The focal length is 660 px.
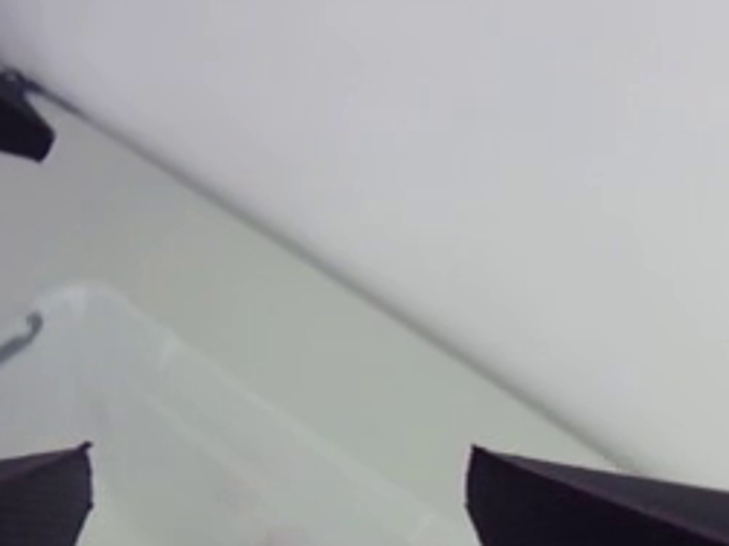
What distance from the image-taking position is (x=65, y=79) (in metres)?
0.775

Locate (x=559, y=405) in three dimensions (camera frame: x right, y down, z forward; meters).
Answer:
(0.169, 0.112, 0.545)

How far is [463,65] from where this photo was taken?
1.499 feet

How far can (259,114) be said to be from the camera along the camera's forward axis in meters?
0.601

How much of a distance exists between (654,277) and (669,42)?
6.50 inches

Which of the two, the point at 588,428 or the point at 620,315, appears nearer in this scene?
the point at 620,315

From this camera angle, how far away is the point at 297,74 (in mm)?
551

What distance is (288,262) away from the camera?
2.061 feet

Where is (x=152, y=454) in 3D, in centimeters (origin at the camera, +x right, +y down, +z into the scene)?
(-11.7, 10.2, 34.6)

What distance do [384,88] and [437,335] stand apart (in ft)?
0.736

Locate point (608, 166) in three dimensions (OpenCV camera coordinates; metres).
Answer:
(0.167, -0.072, 0.426)

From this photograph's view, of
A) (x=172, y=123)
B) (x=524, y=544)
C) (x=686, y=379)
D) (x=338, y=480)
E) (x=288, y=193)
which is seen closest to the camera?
(x=524, y=544)

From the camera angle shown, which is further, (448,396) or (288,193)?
(288,193)

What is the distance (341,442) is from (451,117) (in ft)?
0.842

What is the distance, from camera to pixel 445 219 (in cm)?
53.2

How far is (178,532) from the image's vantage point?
1.227ft

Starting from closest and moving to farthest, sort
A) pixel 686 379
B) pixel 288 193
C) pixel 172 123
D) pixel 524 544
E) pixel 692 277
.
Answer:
pixel 524 544 → pixel 692 277 → pixel 686 379 → pixel 288 193 → pixel 172 123

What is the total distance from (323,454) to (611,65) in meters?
0.300

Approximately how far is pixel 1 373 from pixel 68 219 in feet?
1.200

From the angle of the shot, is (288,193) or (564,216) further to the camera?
(288,193)

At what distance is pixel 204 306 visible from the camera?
56.4 cm

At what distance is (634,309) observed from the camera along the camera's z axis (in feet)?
1.513

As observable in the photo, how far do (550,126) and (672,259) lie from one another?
0.411 feet
